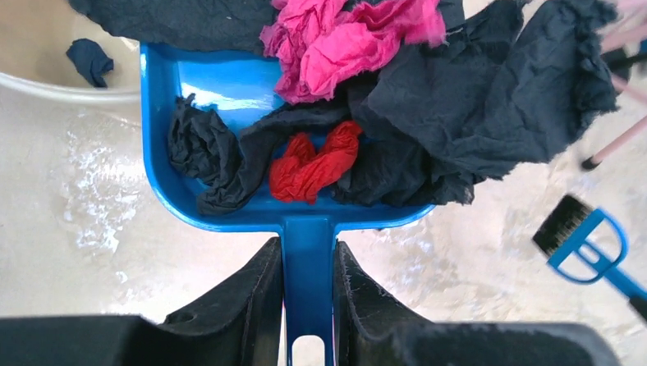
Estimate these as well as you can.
(1) How far does the point at (213, 189) lie from the point of view of this shot?
Solution: 127 mm
(2) Let me know the depth of the point at (282, 116).
Solution: 124 mm
(3) What is the distance between the camera and the point at (282, 169)?
Solution: 125 mm
(4) i need the depth for the point at (13, 217)
Solution: 386 mm
(5) Is the point at (314, 117) or the point at (465, 331) the nearer one?
Solution: the point at (465, 331)
(6) What is the depth value of the point at (138, 217)?
Solution: 418 mm
(7) The point at (13, 217) and the point at (213, 189): distance?
Solution: 398 mm
(8) How much distance lies between the point at (282, 116) and the point at (138, 217), point to point?
Solution: 364 mm
